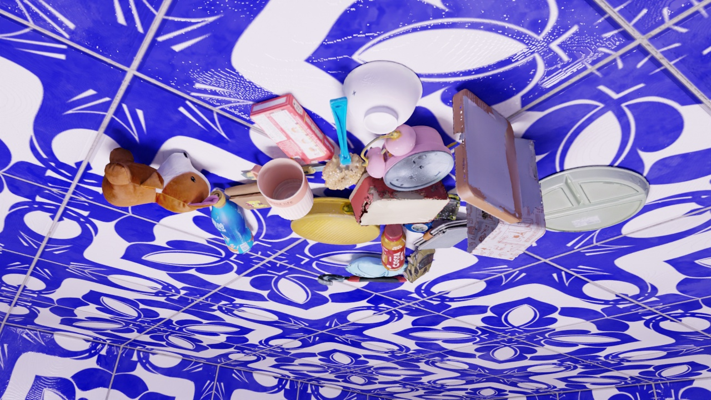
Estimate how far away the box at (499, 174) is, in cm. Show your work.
Opposite edges: (468, 90), (494, 257)
Physical size ≈ 26.3 cm
Apparent size = √((494 - 468)² + (257 - 90)²) = 169 px
Focal length ≈ 510 px
Depth = focal length × physical size / apparent size = 510 × 26.3 / 169 = 79.4 cm
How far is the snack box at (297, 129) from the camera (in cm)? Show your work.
Opposite edges: (265, 100), (324, 160)
Physical size ≈ 14.0 cm
Apparent size = √((324 - 265)² + (160 - 100)²) = 84 px
Depth = focal length × physical size / apparent size = 510 × 14.0 / 84 = 85.0 cm
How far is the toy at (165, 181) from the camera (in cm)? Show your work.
Opposite edges: (101, 186), (222, 194)
Physical size ≈ 22.4 cm
Apparent size = √((222 - 101)² + (194 - 186)²) = 121 px
Depth = focal length × physical size / apparent size = 510 × 22.4 / 121 = 94.4 cm
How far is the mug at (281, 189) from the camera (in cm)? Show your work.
Opposite edges: (272, 159), (298, 219)
Physical size ≈ 11.8 cm
Apparent size = √((298 - 272)² + (219 - 159)²) = 65 px
Depth = focal length × physical size / apparent size = 510 × 11.8 / 65 = 92.6 cm
